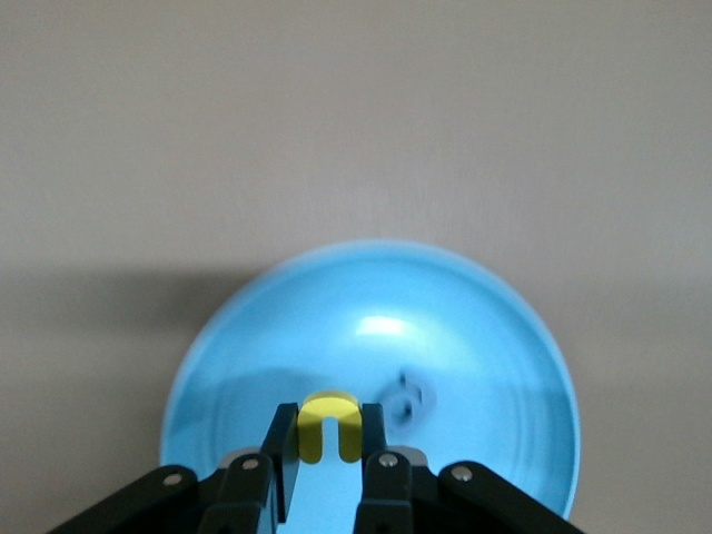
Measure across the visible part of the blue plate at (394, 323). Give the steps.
Actual span ≈ 17.9 cm
Edges: (191, 348), (572, 388)
Span in pixels = sqrt((572 - 191)^2 + (388 - 348)^2) = 383 px
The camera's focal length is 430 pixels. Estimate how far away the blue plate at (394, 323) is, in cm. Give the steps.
Depth = focal length * actual span / span in pixels = 430 * 17.9 / 383 = 20.1 cm
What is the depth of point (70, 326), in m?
0.208
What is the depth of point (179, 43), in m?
0.211
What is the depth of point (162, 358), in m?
0.213
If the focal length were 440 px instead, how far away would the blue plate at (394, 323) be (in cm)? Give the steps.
Depth = focal length * actual span / span in pixels = 440 * 17.9 / 383 = 20.6 cm
